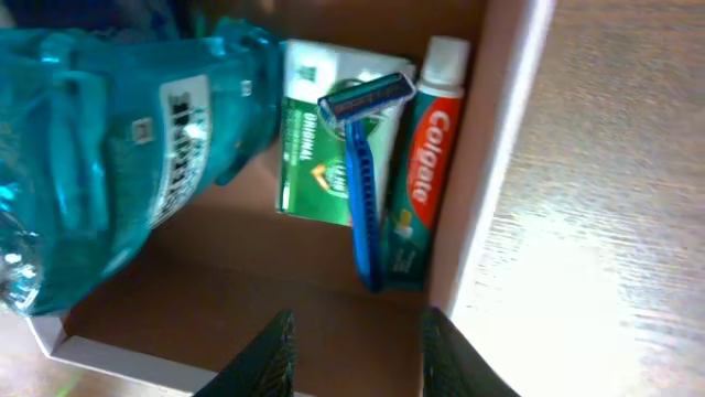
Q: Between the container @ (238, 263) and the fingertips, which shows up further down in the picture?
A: The fingertips are further down in the picture.
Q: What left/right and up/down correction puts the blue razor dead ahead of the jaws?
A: Shift it 1.6 cm to the right and 4.9 cm up.
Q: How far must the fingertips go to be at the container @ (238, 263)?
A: That's about 17.1 cm.
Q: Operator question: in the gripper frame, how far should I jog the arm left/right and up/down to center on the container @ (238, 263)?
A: Aligning the claw with the container @ (238, 263) in the tool frame takes 7.8 cm to the left and 7.3 cm down.
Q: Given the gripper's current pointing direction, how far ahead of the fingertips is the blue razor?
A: Around 8.2 cm to go.
